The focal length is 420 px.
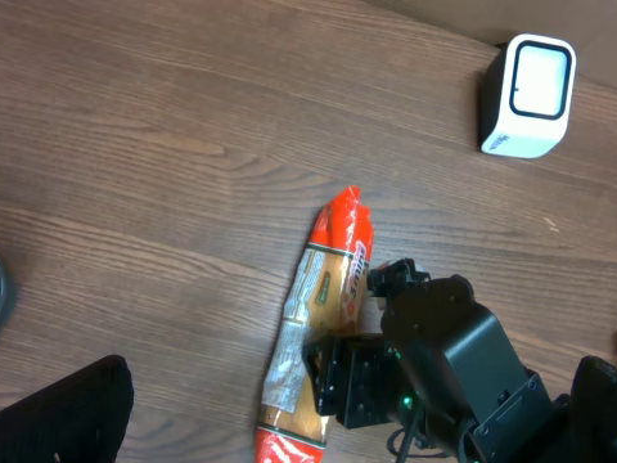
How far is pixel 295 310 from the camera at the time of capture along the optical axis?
0.414m

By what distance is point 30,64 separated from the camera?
0.476 meters

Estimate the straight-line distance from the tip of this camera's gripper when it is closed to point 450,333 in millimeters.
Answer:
131

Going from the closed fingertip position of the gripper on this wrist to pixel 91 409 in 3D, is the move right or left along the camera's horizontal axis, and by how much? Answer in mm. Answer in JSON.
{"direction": "left", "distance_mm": 49}

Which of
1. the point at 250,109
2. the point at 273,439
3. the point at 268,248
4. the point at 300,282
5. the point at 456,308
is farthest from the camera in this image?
the point at 250,109

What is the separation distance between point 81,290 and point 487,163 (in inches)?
18.85

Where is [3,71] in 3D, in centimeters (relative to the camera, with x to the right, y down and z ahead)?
(-32.3, -17.0, 47.2)

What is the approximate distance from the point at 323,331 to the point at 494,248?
0.784 feet

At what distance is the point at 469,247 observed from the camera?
1.584 feet

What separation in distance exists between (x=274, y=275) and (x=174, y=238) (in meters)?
0.111

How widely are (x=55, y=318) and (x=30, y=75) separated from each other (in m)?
0.263

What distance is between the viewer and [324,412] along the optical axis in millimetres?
330

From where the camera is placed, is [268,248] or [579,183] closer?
[268,248]

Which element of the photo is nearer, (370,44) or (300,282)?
(300,282)

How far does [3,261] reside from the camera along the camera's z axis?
42.9 centimetres

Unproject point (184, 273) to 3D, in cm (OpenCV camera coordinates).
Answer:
(-12.6, 4.3, 44.2)

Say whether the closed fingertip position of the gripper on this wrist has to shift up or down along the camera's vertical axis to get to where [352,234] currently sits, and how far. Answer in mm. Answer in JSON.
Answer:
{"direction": "up", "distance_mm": 31}

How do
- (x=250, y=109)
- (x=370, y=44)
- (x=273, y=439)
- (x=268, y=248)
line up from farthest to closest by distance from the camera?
(x=370, y=44) > (x=250, y=109) > (x=268, y=248) > (x=273, y=439)

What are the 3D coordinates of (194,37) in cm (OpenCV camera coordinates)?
(-13.3, -22.8, 50.5)

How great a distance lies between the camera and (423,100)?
0.520 m

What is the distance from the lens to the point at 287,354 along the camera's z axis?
0.400 m

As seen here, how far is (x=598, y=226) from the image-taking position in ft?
1.667

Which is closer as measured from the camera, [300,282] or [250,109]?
[300,282]

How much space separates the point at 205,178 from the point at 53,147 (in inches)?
6.17

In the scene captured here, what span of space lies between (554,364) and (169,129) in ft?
1.695

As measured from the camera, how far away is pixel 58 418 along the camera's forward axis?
0.244 ft

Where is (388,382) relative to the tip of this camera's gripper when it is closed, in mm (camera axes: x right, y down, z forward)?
(53, 80, 215)
